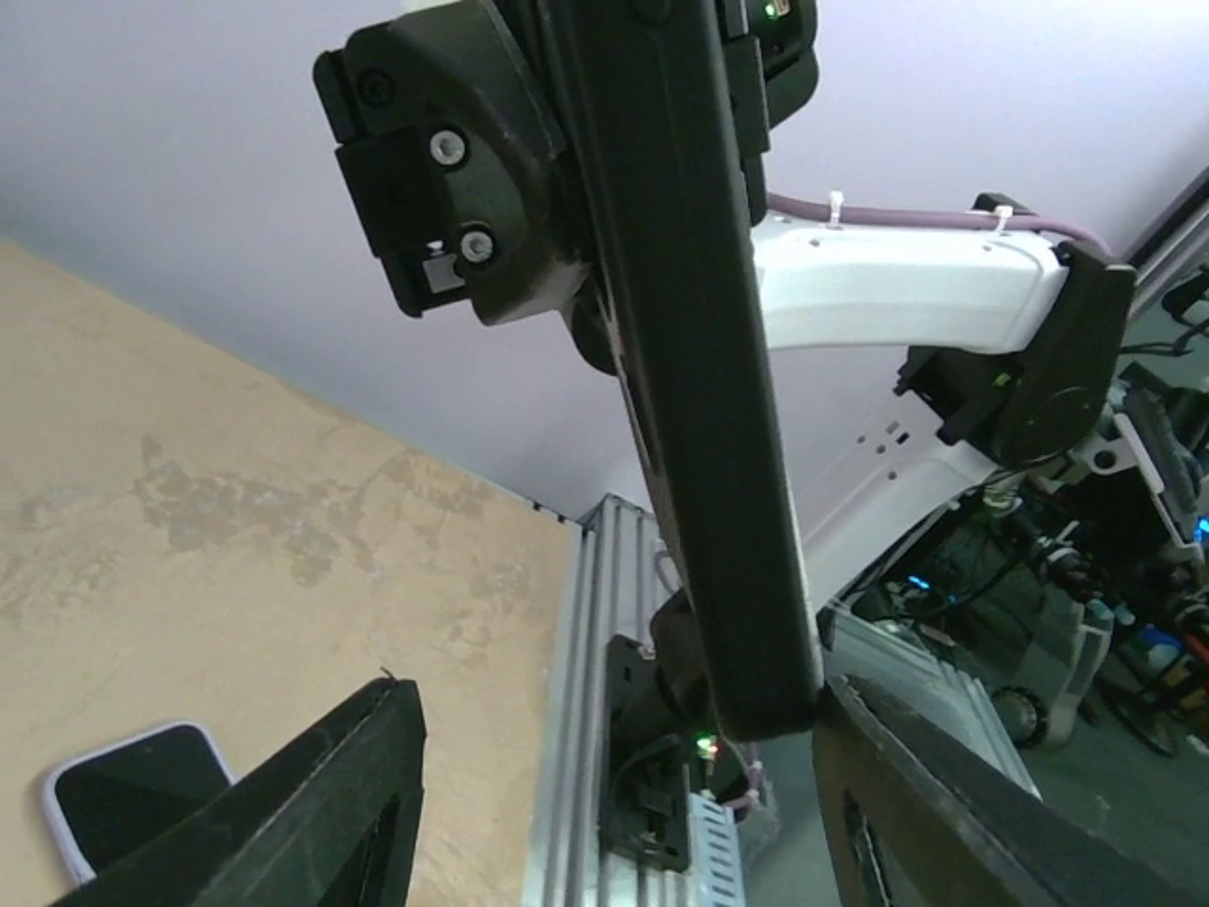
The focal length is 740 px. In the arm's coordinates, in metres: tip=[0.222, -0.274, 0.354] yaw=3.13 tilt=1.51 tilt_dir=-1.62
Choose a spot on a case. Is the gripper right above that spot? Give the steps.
Case: pixel (142, 802)
Going straight down, the gripper lands at: (617, 717)
Offset right in the image ≈ -0.081 m
Offset up in the image ≈ 0.160 m (measured in the arm's xy plane; from this camera angle, the point appears below the landing spot)
Image right, in the arm's axes = (cos(yaw), sin(yaw)) = (cos(3.13), sin(3.13)) = (-1.000, 0.012)
Image up, in the arm's axes = (-sin(yaw), cos(yaw)) = (-0.012, -1.000)
Move = offset right × image right + offset up × image up = -0.081 × (-1.000, 0.012) + 0.160 × (-0.012, -1.000) = (0.079, -0.161) m
Target = tip + move = (0.222, -0.274) + (0.079, -0.161) = (0.301, -0.435) m
Length of the move = √(0.079² + (-0.161)²) = 0.179 m
Lined up (within 0.02 m)? 0.179 ≥ 0.02, so no
